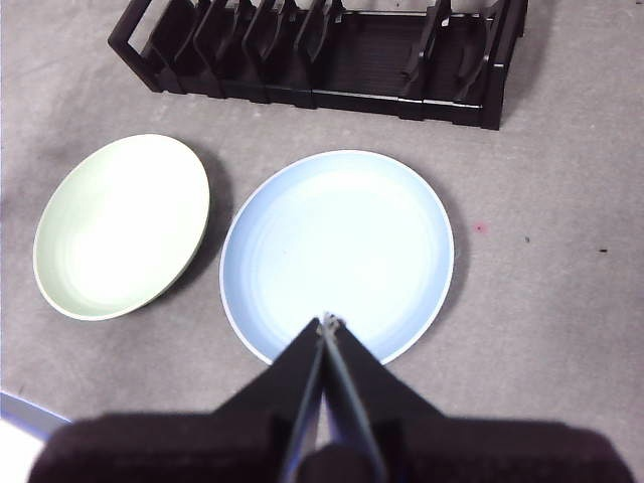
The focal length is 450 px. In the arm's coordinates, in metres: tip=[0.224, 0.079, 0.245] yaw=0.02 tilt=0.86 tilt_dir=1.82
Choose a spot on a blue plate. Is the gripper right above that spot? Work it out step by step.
Blue plate: pixel (338, 252)
Going straight down, the gripper lands at: (408, 412)
Gap right in the picture: about -0.050 m
Gap up in the picture: about 0.133 m
Picture right, in the arm's axes = (cos(yaw), sin(yaw)) = (cos(0.02), sin(0.02)) = (1.000, 0.020)
Picture up, in the arm's axes = (-sin(yaw), cos(yaw)) = (-0.020, 1.000)
Move = gap right * picture right + gap up * picture up = -0.050 * (1.000, 0.020) + 0.133 * (-0.020, 1.000) = (-0.053, 0.132) m
New position = tip + move = (0.224, 0.079) + (-0.053, 0.132) = (0.171, 0.211) m
Length of the move = sqrt((-0.053)^2 + 0.132^2) = 0.142 m
Lined up (within 0.02 m)? 0.142 >= 0.02, so no
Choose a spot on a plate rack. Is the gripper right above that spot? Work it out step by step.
Plate rack: pixel (322, 50)
Going straight down, the gripper lands at: (408, 412)
Gap right in the picture: about -0.061 m
Gap up in the picture: about 0.354 m
Picture right, in the arm's axes = (cos(yaw), sin(yaw)) = (cos(0.02), sin(0.02)) = (1.000, 0.020)
Picture up, in the arm's axes = (-sin(yaw), cos(yaw)) = (-0.020, 1.000)
Move = gap right * picture right + gap up * picture up = -0.061 * (1.000, 0.020) + 0.354 * (-0.020, 1.000) = (-0.068, 0.353) m
New position = tip + move = (0.224, 0.079) + (-0.068, 0.353) = (0.156, 0.432) m
Length of the move = sqrt((-0.068)^2 + 0.353^2) = 0.359 m
Lined up (within 0.02 m)? 0.359 >= 0.02, so no
